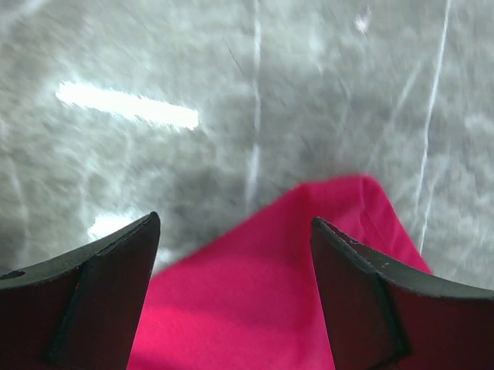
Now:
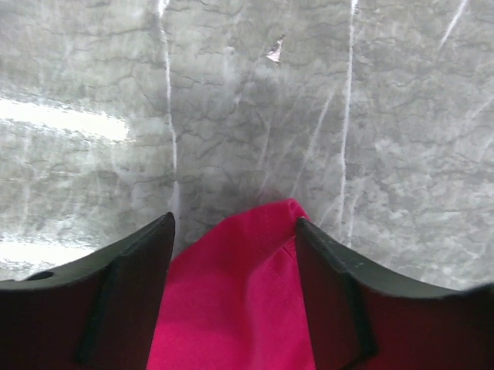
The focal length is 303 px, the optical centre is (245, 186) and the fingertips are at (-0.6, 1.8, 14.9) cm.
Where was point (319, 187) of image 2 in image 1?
[398, 162]
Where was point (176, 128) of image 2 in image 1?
[260, 93]
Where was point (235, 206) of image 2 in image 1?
[310, 172]
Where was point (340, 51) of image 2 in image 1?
[434, 20]
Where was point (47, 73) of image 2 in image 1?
[155, 41]
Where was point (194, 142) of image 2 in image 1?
[276, 107]
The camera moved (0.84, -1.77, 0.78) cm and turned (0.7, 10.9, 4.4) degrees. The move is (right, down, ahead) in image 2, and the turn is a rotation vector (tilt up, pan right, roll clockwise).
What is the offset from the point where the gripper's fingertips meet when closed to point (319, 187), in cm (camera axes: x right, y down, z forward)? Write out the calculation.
Match in image 1: (398, 162)
Lens distortion: small
Corrected for the turn = (398, 162) rotated by (-0.7, -10.9, -4.4) degrees = (329, 159)
Shift in y = 159 − 187 = -28 px
Pixels from centre = 159 − 186 = -27 px
Depth = (focal length × move down − pixels from centre × move ahead) ÷ shift = (303 × (-1.77) − (-27) × 0.78) ÷ (-28) = (-536.31 − (-21.06)) ÷ (-28) = -515.25 ÷ (-28) = 18.4 cm
Right of the camera = (x − centre x) × depth ÷ focal length = (319 − 245) × 18.4 ÷ 303 = 4.5 cm
Down from the camera = (y − centre y) × depth ÷ focal length = (187 − 186) × 18.4 ÷ 303 = 0.1 cm
Offset = (right, down, depth) − fingertips = (4.5, 0.1, 18.4) − (-0.6, 1.8, 14.9) = (5.1, -1.7, 3.5) cm
Between the fingers? no
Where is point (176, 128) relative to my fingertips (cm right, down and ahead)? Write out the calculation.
Match in image 1: (260, 93)
Lens distortion: small
Corrected for the turn = (260, 93) rotated by (-0.7, -10.9, -4.4) degrees = (195, 97)
Shift in y = 97 − 128 = -31 px
Pixels from centre = 97 − 186 = -89 px
Depth = (focal length × move down − pixels from centre × move ahead) ÷ shift = (303 × (-1.77) − (-89) × 0.78) ÷ (-31) = (-536.31 − (-69.42)) ÷ (-31) = -466.89 ÷ (-31) = 15.1 cm
Right of the camera = (x − centre x) × depth ÷ focal length = (176 − 245) × 15.1 ÷ 303 = -3.4 cm
Down from the camera = (y − centre y) × depth ÷ focal length = (128 − 186) × 15.1 ÷ 303 = -2.9 cm
Offset = (right, down, depth) − fingertips = (-3.4, -2.9, 15.1) − (-0.6, 1.8, 14.9) = (-2.8, -4.7, 0.2) cm
Between the fingers? no
